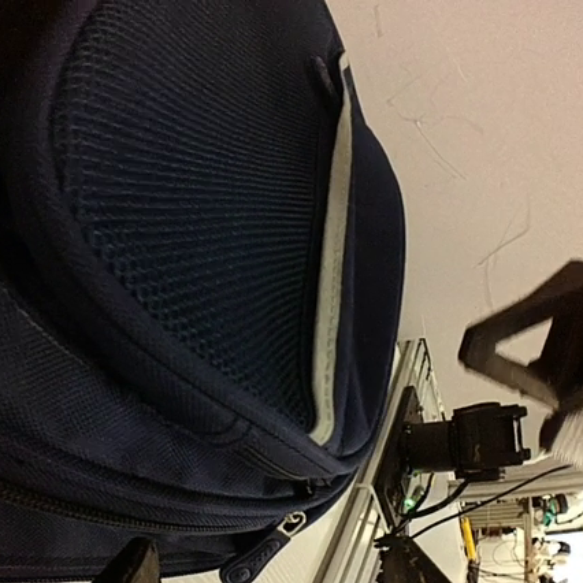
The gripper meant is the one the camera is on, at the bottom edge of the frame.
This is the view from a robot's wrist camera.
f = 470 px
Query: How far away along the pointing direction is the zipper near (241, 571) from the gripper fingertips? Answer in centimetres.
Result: 3.6
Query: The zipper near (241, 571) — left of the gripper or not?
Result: yes
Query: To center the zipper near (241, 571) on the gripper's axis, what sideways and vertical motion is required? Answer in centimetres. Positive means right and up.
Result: -1.3, -6.1
